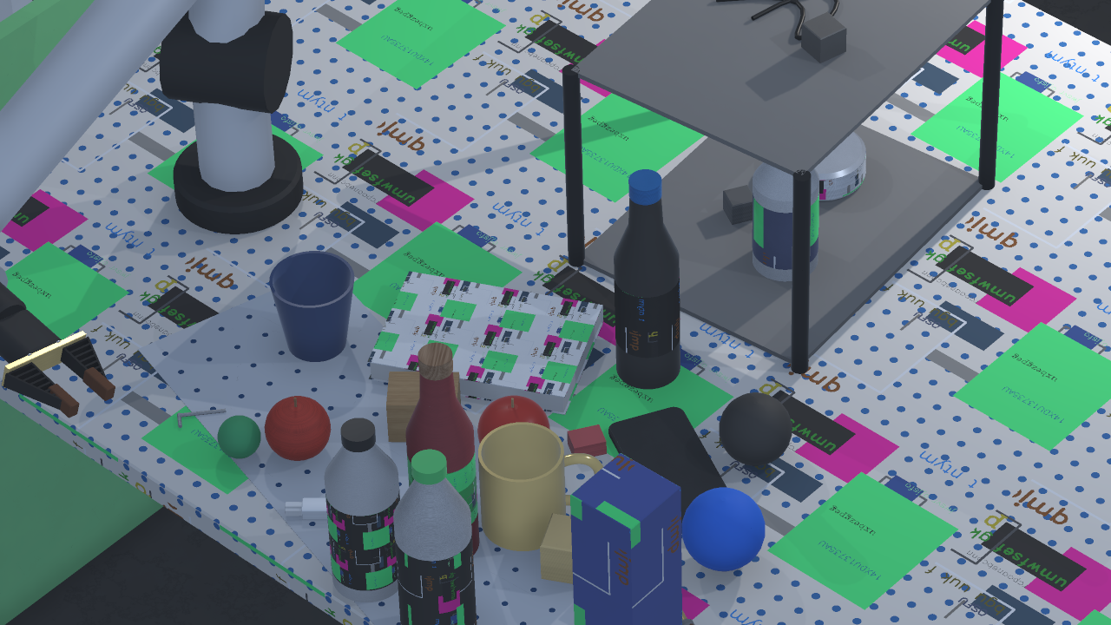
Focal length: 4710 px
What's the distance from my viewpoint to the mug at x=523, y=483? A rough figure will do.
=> 4.2 m
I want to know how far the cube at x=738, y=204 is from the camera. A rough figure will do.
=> 4.5 m
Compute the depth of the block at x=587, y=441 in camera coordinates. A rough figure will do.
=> 4.3 m
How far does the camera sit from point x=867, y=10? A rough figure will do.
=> 4.4 m
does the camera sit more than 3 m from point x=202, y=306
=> Yes
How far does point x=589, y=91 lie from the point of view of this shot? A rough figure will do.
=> 4.7 m
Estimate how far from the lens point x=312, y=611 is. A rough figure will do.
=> 5.0 m
